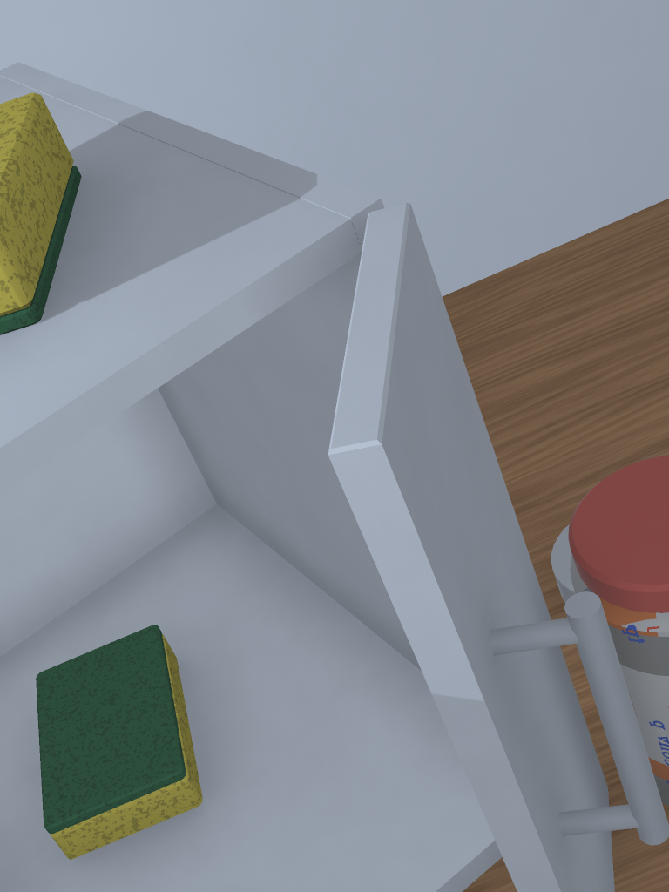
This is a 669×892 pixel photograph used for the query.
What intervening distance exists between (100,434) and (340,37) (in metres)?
0.405

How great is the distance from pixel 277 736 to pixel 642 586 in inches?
9.68

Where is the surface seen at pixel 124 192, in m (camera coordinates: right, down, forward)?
(-0.078, -0.094, 0.501)

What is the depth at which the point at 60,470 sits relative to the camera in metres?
0.768

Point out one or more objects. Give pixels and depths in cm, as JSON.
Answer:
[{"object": "sponge", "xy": [114, 743], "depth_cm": 66.3}]

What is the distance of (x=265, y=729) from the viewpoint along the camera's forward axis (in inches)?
26.62

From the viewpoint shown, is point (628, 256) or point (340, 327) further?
point (628, 256)

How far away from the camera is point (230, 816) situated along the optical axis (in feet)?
2.100

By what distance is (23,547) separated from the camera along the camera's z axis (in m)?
0.773

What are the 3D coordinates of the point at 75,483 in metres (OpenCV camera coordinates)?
(-0.149, 0.021, 0.776)

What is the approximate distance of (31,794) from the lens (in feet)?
2.282

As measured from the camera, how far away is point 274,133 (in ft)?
3.400

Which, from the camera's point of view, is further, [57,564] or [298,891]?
[57,564]

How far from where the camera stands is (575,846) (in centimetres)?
48.4

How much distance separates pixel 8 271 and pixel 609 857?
0.340 m

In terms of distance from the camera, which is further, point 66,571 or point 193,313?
point 66,571

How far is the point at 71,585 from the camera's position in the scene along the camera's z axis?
0.800 metres

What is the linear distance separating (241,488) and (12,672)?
172 millimetres
